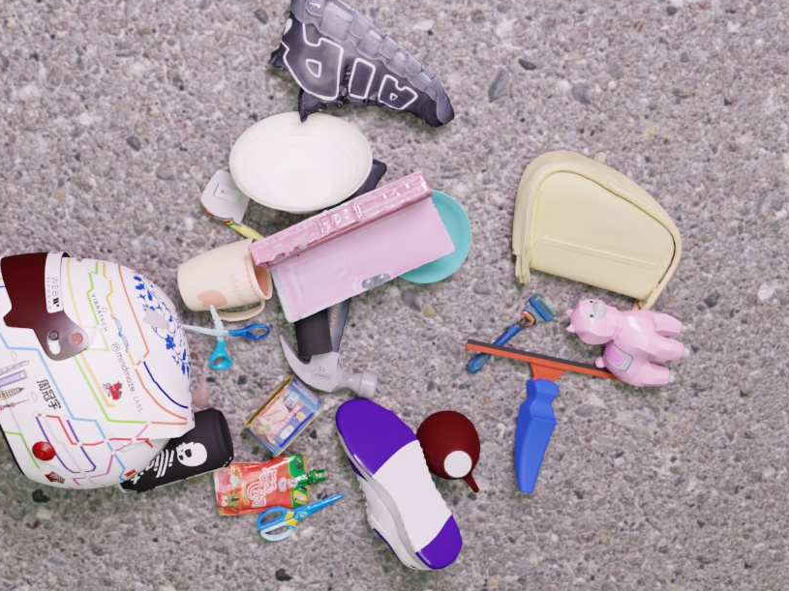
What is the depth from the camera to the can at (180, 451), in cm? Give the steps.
Edges: (120, 485), (233, 447)
True span across the line of sight ≈ 15.6 cm
Span in the image = √((233 - 120)² + (485 - 447)²) = 119 px
Focal length ≈ 890 px
Depth = focal length × true span / span in the image = 890 × 15.6 / 119 = 116.7 cm
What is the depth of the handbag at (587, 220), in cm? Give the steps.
Edges: (512, 234), (680, 234)
True span across the line of sight ≈ 22.1 cm
Span in the image = 680 - 512 = 168 px
Depth = focal length × true span / span in the image = 890 × 22.1 / 168 = 117.1 cm
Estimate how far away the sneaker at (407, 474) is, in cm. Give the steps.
Edges: (355, 399), (433, 569)
True span across the line of sight ≈ 25.1 cm
Span in the image = √((433 - 355)² + (569 - 399)²) = 187 px
Depth = focal length × true span / span in the image = 890 × 25.1 / 187 = 119.5 cm
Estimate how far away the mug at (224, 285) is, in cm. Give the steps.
Edges: (177, 279), (271, 280)
True span across the line of sight ≈ 12.2 cm
Span in the image = √((271 - 177)² + (280 - 279)²) = 94 px
Depth = focal length × true span / span in the image = 890 × 12.2 / 94 = 115.5 cm
